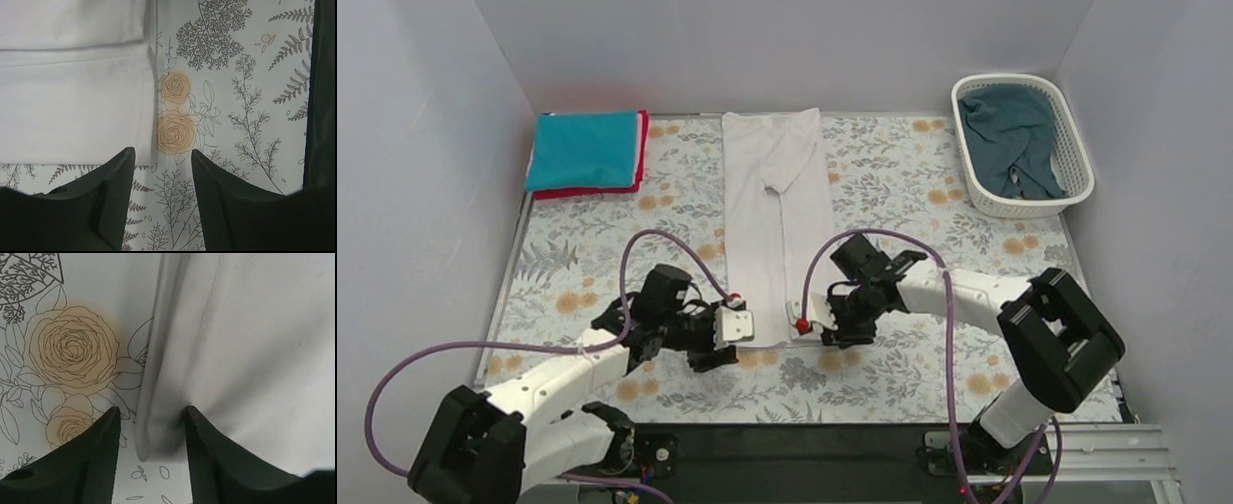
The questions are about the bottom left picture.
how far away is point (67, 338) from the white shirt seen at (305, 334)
Between the white shirt seen at (305, 334) and point (67, 338), the distance is 4.0 inches.
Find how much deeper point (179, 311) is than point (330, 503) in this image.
Behind point (330, 503), at a greater camera distance, sits point (179, 311), by 4.1 inches.
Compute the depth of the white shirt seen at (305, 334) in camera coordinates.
The white shirt seen at (305, 334) appears at a camera distance of 5.6 inches.
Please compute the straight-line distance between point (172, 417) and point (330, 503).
Point (330, 503) lies at a distance from point (172, 417) of about 4.8 inches.
